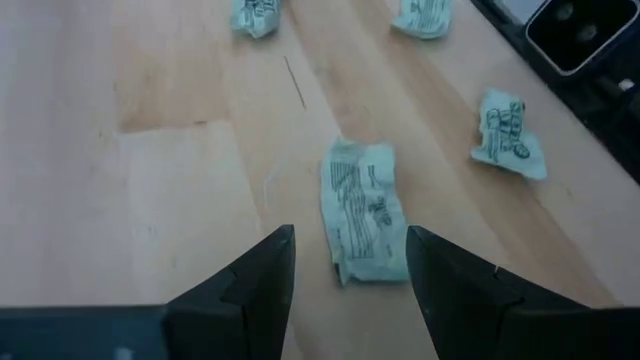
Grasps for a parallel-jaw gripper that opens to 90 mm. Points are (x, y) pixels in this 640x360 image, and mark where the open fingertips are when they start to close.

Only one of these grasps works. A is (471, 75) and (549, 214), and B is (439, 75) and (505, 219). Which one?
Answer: A

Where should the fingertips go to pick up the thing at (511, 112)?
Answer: [[501, 207], [502, 82]]

